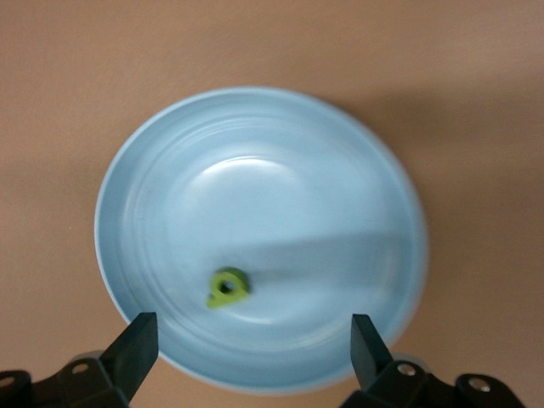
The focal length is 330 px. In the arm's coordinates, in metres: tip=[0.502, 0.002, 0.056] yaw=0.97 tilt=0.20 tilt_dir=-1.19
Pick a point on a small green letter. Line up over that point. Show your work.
Small green letter: pixel (229, 286)
Spot straight below the gripper: (269, 276)
Error right in the image ~ -0.027 m
Error up in the image ~ -0.008 m
Image right, in the arm's axes = (cos(yaw), sin(yaw)) = (cos(0.97), sin(0.97)) = (0.565, 0.825)
Image up, in the arm's axes = (-sin(yaw), cos(yaw)) = (-0.825, 0.565)
Move = error right * image right + error up * image up = -0.027 * (0.565, 0.825) + (-0.008) * (-0.825, 0.565) = (-0.009, -0.027) m
New position = tip + move = (0.502, 0.002) + (-0.009, -0.027) = (0.493, -0.025) m
Length of the move = sqrt((-0.009)**2 + (-0.027)**2) = 0.028 m
Lined up before the move (within 0.02 m)? 0.028 >= 0.02, so no
